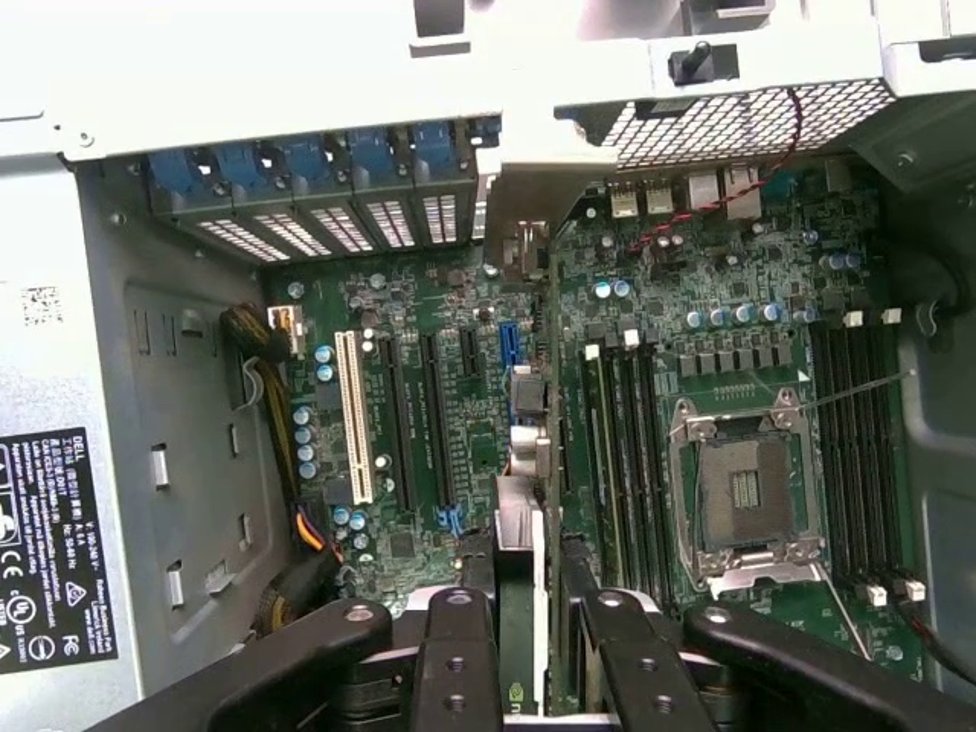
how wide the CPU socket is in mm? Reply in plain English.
Close to 77 mm.

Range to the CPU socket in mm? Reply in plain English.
Depth: 315 mm.

